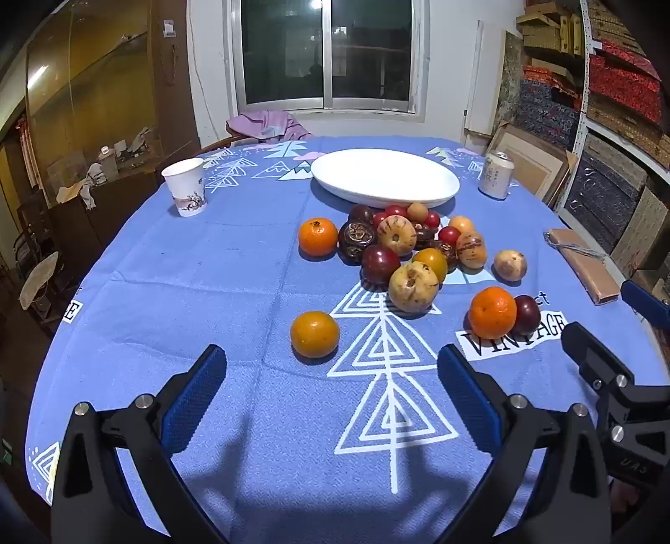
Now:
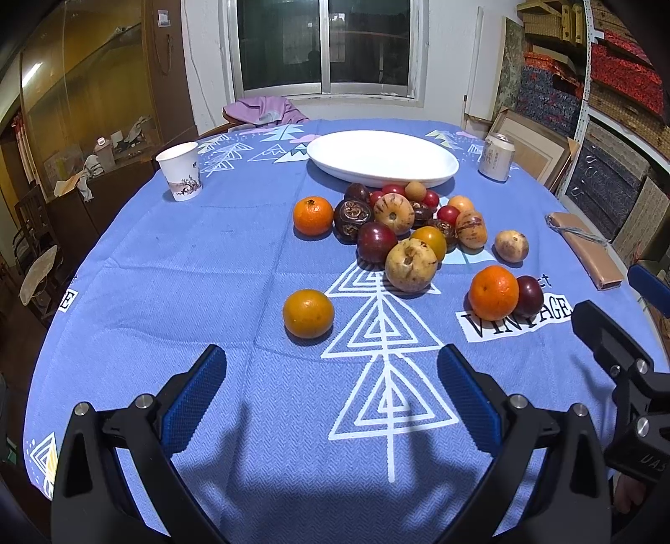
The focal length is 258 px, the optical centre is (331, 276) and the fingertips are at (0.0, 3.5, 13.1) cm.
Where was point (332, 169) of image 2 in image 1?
[336, 190]
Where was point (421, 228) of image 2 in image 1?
[423, 250]
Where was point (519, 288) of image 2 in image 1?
[517, 307]
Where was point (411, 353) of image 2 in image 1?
[412, 372]
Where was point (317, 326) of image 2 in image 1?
[323, 346]
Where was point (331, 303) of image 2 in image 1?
[336, 323]
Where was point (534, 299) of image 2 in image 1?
[531, 318]
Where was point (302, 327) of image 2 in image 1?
[309, 347]
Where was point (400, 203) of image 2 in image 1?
[403, 225]
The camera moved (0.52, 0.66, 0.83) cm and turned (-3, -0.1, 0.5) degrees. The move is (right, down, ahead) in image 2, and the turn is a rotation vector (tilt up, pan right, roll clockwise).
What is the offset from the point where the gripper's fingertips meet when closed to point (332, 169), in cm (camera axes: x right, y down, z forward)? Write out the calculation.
In image 1: (336, 190)
Lens distortion: small
Without the rotation = (336, 190) rotated by (3, 0.1, -0.5) degrees = (336, 175)
Shift in y = 175 - 169 = 6 px, too small to triangulate
Depth ~ 32.9 cm
Right of the camera ~ 0.2 cm
Down from the camera ~ -14.4 cm
From the fingertips = (right, down, depth) - fingertips = (0.2, -14.4, 32.9) - (0.0, 3.5, 13.1) = (0.2, -17.9, 19.8) cm
Is that point where the fingertips would close? no
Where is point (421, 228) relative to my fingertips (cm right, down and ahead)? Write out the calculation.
In image 1: (423, 250)
Lens distortion: small
Without the rotation = (423, 250) rotated by (3, 0.1, -0.5) degrees = (424, 235)
Shift in y = 235 - 228 = 7 px, too small to triangulate
Depth ~ 23.7 cm
Right of the camera ~ 8.8 cm
Down from the camera ~ -4.6 cm
From the fingertips = (right, down, depth) - fingertips = (8.8, -4.6, 23.7) - (0.0, 3.5, 13.1) = (8.8, -8.1, 10.6) cm
Is that point where the fingertips would close? no
